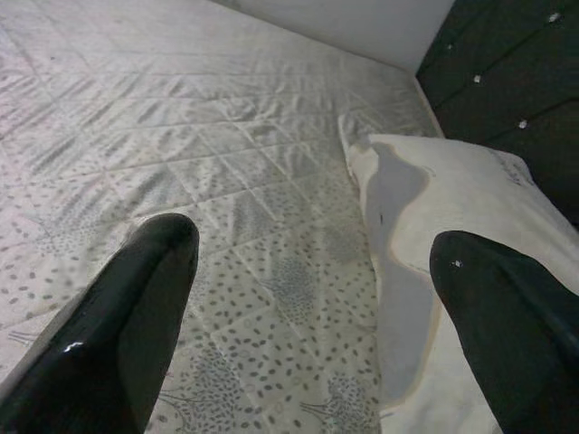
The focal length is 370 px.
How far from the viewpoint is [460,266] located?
8.9cm

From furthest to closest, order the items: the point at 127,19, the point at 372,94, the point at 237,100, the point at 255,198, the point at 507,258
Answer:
the point at 372,94 → the point at 127,19 → the point at 237,100 → the point at 255,198 → the point at 507,258

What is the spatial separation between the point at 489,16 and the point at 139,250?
117.1cm

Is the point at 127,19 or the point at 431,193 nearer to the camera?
the point at 431,193

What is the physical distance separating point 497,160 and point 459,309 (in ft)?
2.065

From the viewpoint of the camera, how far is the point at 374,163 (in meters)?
0.648

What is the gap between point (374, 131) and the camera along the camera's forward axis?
922 mm

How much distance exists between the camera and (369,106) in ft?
3.340

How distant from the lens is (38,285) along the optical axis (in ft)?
1.262

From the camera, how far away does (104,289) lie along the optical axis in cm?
6.5

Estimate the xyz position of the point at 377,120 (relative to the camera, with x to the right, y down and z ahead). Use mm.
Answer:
(212, -255, 968)

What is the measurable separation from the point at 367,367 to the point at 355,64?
1.046m

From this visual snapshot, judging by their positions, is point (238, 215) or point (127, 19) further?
point (127, 19)

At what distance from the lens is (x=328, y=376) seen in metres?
0.427

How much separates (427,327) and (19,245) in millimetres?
459

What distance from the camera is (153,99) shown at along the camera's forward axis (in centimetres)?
70.3

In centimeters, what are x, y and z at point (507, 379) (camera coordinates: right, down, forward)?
(4.1, 3.2, 7.2)

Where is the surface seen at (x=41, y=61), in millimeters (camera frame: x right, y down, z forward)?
(-475, -291, 675)

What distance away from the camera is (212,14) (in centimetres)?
114.3

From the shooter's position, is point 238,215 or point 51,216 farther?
point 238,215

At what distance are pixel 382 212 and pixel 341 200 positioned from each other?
0.443ft

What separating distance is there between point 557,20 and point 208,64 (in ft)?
2.457

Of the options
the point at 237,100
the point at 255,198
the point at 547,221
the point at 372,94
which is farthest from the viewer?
the point at 372,94
